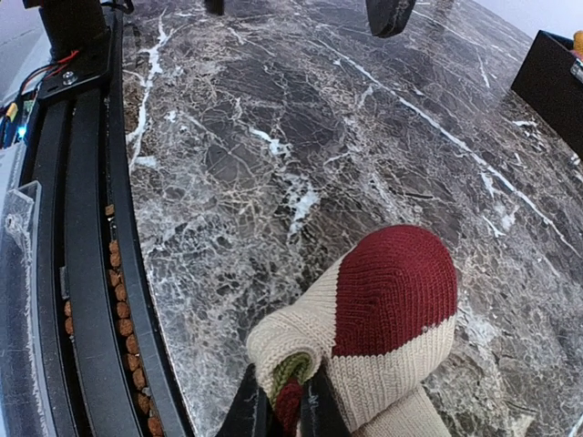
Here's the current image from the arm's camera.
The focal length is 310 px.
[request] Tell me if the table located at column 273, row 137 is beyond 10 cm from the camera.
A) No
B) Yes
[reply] B
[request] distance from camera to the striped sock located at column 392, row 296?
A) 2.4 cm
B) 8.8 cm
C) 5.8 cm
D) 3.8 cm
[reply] B
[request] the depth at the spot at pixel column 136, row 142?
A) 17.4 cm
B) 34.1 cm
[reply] A
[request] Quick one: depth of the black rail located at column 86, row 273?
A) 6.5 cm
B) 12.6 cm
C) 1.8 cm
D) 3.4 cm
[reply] B
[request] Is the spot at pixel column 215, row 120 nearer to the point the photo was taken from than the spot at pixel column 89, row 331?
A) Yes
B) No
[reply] B
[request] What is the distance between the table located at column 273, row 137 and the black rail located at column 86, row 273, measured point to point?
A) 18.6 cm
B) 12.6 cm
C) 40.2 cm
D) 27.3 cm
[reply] B
